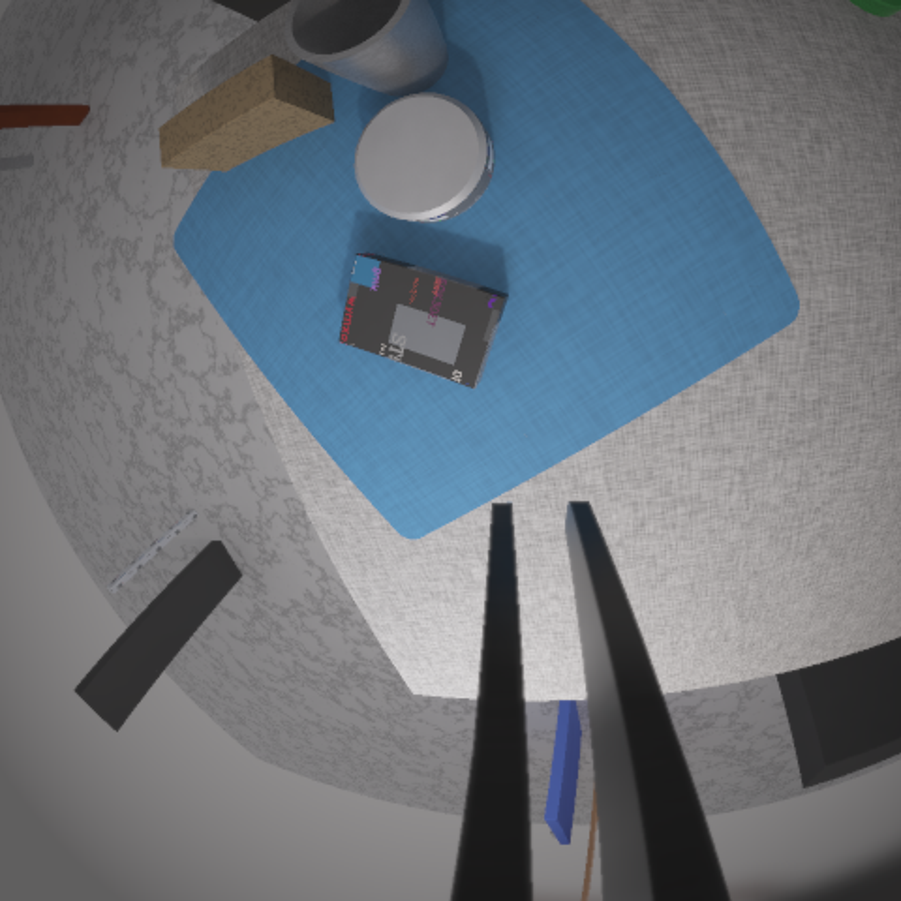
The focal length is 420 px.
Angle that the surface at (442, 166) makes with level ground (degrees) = 0
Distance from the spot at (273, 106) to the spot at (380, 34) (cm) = 9.1
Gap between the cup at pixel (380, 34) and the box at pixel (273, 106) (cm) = 2.5
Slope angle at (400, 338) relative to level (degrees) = 0
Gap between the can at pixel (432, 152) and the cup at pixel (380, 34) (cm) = 0.9
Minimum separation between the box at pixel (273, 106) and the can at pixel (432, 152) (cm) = 4.4
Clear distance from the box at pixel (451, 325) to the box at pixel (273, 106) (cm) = 10.8
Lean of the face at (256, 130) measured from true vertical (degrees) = 0
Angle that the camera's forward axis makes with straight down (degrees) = 31
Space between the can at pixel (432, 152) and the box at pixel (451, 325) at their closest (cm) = 3.0
